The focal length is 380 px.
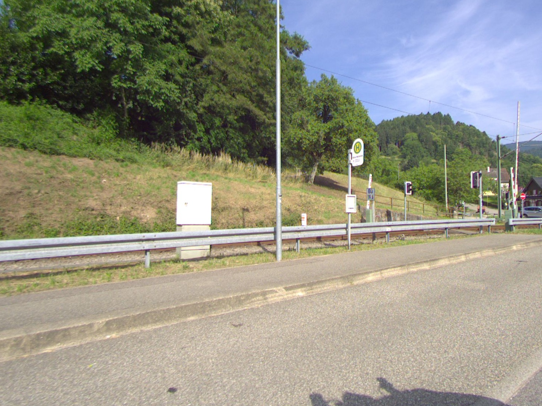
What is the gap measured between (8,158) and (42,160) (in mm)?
1242

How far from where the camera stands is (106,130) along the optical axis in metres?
24.0

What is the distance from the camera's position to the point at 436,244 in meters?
12.1

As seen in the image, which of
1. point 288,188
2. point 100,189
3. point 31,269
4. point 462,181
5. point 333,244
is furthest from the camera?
point 462,181

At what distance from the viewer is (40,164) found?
16.6 m

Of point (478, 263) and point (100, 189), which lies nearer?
point (478, 263)

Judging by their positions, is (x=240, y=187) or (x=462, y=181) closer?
(x=240, y=187)

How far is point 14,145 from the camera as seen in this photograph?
17.0 meters

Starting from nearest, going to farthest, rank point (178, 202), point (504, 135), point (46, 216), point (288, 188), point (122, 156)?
point (178, 202) < point (46, 216) < point (122, 156) < point (288, 188) < point (504, 135)

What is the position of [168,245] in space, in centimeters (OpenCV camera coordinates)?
(-203, 81, 762)

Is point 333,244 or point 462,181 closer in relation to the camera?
point 333,244

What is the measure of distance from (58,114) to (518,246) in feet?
77.8

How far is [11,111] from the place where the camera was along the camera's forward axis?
1913 cm

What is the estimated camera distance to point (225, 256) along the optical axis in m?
9.09

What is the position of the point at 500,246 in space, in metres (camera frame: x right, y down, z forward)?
(7.23, 1.33, 11.54)

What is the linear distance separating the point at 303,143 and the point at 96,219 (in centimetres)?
1876

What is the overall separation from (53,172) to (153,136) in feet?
37.1

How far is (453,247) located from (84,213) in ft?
44.8

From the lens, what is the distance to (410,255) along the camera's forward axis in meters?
9.35

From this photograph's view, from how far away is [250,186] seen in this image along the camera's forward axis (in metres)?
22.0

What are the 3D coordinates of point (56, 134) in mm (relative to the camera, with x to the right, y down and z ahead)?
(-10772, -3293, 19529)

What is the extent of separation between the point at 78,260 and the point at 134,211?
7.84 meters

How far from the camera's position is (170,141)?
24.2 meters
